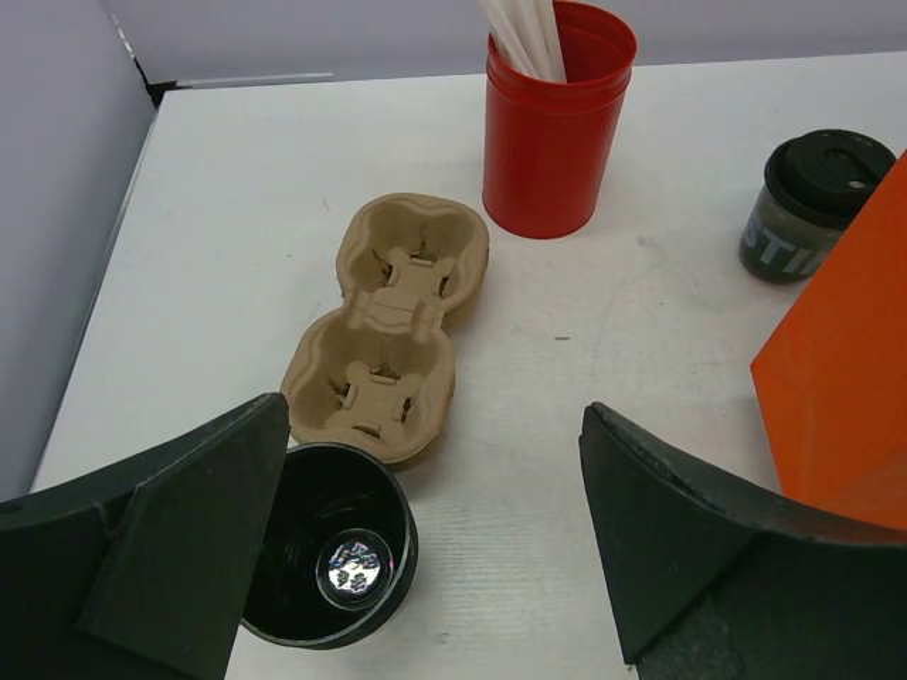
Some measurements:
Seen from the camera, is the motion left or right when the hand shifts sideways from where the red cup is to where the black lid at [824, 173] is? Return JSON.

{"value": "right"}

Dragging the black lid to the left in the image: away from the centre or toward the centre? Return JSON.

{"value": "toward the centre"}

Would a sideways shift to the camera's left take the gripper away from or toward the red cup? Return JSON.

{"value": "away from"}

